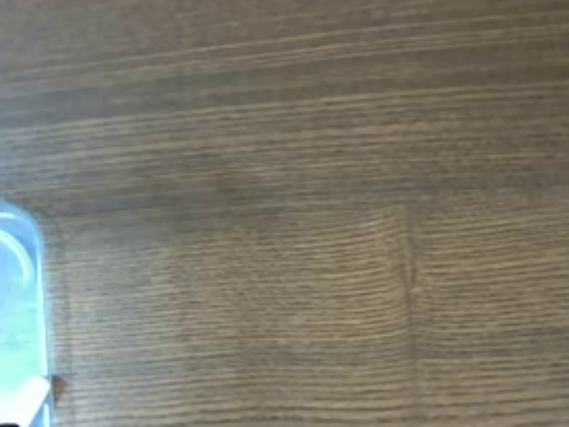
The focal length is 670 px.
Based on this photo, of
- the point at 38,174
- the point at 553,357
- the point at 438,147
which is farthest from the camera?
the point at 38,174

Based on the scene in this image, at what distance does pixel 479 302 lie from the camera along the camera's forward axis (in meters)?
0.230

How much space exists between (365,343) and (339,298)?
1.9cm

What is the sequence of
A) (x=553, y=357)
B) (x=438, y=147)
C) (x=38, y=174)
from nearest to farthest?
(x=553, y=357), (x=438, y=147), (x=38, y=174)

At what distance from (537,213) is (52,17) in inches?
8.16

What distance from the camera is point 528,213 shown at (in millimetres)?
233

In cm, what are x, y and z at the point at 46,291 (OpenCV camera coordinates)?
(-8.8, 2.9, 26.1)

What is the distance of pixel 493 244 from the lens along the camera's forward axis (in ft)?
0.765

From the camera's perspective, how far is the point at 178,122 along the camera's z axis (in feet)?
0.869

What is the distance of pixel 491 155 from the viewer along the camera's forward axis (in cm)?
23.9

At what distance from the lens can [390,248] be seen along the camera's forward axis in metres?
0.240

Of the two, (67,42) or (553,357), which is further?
(67,42)

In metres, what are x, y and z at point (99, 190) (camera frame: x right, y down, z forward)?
(-0.070, -0.009, 0.265)

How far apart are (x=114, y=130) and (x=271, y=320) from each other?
0.318ft

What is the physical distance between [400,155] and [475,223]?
0.122 feet

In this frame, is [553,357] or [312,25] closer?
[553,357]

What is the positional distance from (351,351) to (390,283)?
0.028 meters

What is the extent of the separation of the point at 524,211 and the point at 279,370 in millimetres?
105

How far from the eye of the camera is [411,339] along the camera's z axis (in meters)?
0.232

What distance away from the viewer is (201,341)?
0.809ft

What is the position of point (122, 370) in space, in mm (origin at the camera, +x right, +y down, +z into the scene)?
(-58, 57, 250)

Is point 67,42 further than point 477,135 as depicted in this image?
Yes

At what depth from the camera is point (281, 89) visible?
0.260 metres
